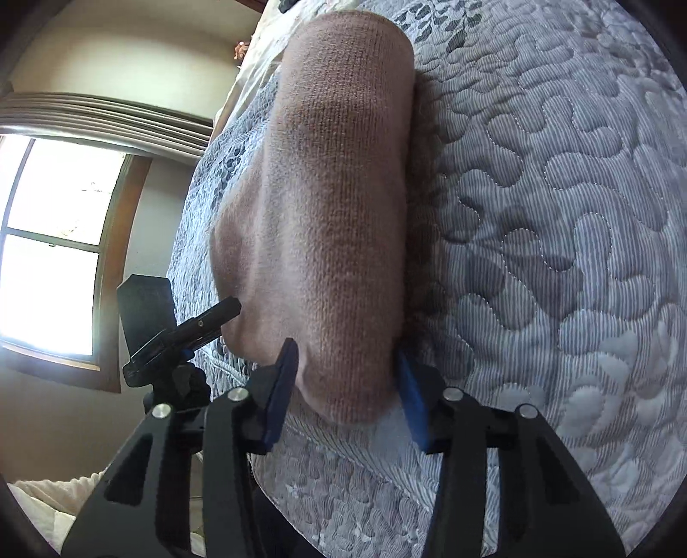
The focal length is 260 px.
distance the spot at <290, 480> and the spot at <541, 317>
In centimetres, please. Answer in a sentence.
The spot at <541, 317> lies at a distance from the spot at <290, 480> of about 26.7 centimeters.
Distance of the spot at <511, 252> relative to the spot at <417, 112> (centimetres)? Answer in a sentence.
The spot at <511, 252> lies at a distance from the spot at <417, 112> of about 11.1 centimeters.
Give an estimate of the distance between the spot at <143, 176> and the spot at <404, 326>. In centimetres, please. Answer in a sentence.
As the crow flies, the spot at <143, 176> to the spot at <404, 326> is 170.8 centimeters.
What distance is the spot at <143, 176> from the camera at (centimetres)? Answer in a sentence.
Seen from the camera, the spot at <143, 176> lies at a depth of 113.0 centimeters.
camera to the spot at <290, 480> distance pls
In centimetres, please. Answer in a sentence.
The camera is separated from the spot at <290, 480> by 21.1 centimeters.
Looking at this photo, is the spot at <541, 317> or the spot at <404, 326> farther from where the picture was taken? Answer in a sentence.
In terms of distance to the camera, between the spot at <541, 317> and the spot at <404, 326> the larger belongs to the spot at <404, 326>.
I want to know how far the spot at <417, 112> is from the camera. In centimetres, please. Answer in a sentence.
The camera is separated from the spot at <417, 112> by 14.1 centimeters.
